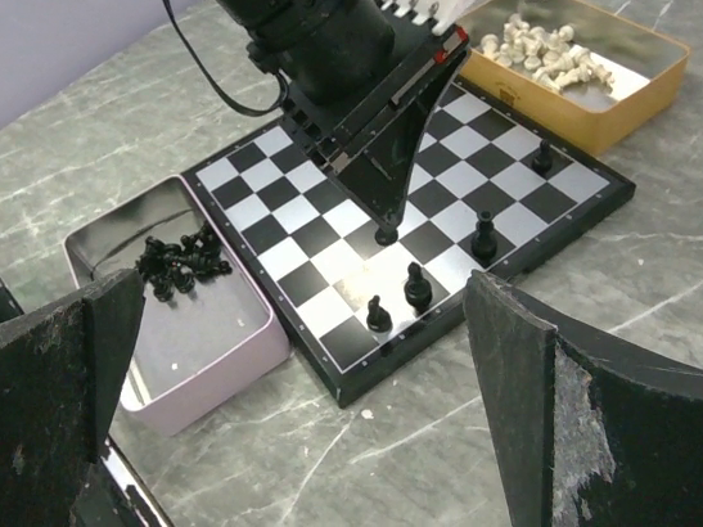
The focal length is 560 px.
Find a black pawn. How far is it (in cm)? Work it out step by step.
Position in the image: (417, 288)
Edges: (418, 265), (418, 310)
Size in the image = 310 - 265 = 45 px
Actual size ≈ 3.2 cm
Distance from the camera = focal length × actual size / size in the image = 560 × 3.2 / 45 = 39.8 cm
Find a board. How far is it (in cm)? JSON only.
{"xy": [296, 230], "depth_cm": 46.4}
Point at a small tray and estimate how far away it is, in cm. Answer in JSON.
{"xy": [212, 339], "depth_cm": 43.2}
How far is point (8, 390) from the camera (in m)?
0.087
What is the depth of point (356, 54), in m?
0.266
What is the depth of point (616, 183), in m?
0.429
